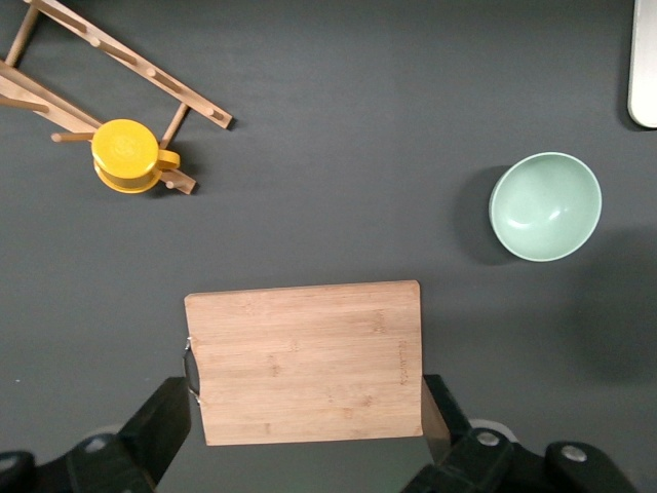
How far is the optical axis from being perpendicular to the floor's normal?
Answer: 80 deg.
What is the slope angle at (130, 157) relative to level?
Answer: 27 deg.
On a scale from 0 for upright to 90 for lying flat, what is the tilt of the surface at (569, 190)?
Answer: 44 deg.
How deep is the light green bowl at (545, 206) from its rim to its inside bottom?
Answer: 42 millimetres.
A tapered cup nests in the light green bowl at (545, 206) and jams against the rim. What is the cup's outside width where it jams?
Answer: 122 millimetres.
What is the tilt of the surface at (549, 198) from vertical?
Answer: 69 deg.
